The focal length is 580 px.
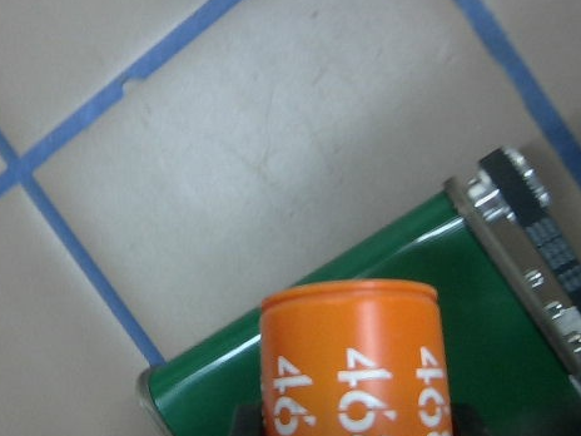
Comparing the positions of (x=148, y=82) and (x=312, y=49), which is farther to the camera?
(x=148, y=82)

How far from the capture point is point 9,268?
0.338 meters

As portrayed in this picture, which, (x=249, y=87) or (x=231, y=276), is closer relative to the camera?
(x=249, y=87)

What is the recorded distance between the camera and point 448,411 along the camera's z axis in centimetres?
13.9

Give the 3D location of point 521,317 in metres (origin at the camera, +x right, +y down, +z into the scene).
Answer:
(0.082, 0.035, 0.203)

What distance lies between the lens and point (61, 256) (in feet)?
1.077

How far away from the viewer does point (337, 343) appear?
0.131m

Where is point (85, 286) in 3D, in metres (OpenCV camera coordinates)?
(-0.115, 0.038, 0.328)

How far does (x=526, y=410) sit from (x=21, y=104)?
285 millimetres

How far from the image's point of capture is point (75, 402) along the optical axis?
345 millimetres

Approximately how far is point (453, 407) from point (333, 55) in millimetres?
176

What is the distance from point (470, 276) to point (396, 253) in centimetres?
2.7

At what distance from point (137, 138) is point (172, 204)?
39 millimetres

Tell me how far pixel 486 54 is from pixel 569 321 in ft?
0.395

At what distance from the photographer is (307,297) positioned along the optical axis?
0.447 ft

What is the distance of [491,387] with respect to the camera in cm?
21.0

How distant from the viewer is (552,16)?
247 mm

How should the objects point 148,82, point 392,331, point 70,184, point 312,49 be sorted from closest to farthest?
1. point 392,331
2. point 312,49
3. point 148,82
4. point 70,184

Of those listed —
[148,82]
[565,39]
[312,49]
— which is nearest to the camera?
[565,39]

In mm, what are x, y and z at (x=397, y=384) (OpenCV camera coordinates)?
(24, 37, 128)

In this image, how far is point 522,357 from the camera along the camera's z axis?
205 mm

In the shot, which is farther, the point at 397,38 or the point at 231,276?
the point at 231,276

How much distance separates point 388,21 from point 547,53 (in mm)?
70
